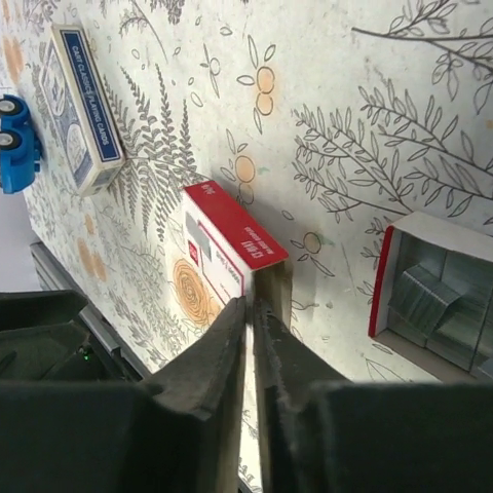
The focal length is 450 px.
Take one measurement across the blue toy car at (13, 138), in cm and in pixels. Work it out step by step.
Real size ≈ 9.9 cm
Endpoints: (6, 94), (22, 189)
Size in the image = √((22 − 6)² + (189 − 94)²) = 96 px
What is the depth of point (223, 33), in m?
0.164
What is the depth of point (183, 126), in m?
0.207
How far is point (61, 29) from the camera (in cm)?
26.3
